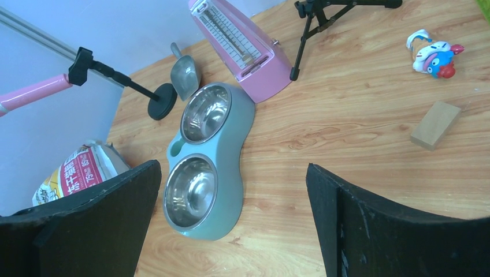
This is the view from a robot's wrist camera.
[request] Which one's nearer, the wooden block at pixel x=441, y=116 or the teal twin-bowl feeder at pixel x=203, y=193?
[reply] The wooden block is closer to the camera.
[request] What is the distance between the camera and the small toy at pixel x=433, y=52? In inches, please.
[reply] Estimated at 11.5 inches.
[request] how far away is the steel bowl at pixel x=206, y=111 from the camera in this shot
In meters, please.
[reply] Somewhere near 0.514 meters.
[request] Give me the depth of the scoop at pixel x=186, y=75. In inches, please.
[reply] It's 24.2 inches away.
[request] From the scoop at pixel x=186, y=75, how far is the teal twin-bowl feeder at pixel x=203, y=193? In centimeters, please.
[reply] Roughly 30.6 centimeters.
